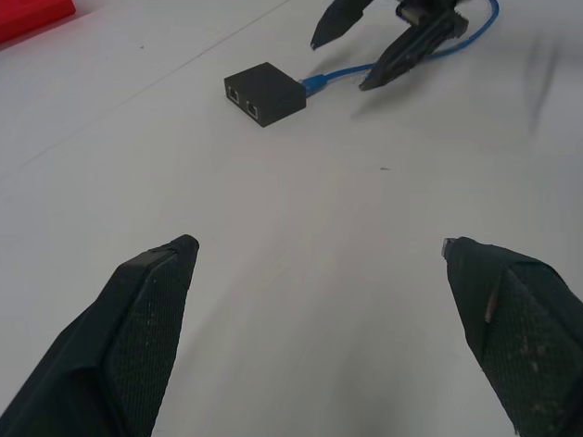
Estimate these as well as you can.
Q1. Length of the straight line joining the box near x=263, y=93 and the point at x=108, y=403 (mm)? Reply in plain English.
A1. About 263 millimetres, straight-line.

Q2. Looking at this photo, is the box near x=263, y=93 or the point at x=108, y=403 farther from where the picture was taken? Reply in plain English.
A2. I'd go with the box near x=263, y=93.

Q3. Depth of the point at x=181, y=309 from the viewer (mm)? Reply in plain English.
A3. Its depth is about 90 millimetres.

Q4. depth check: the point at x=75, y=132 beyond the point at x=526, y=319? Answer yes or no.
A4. yes

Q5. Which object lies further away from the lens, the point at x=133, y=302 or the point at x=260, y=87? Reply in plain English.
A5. The point at x=260, y=87 is further.

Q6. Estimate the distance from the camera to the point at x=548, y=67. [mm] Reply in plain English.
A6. The camera is 316 millimetres from the point at x=548, y=67.

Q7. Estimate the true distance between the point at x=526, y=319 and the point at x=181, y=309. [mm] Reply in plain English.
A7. They're about 74 millimetres apart.

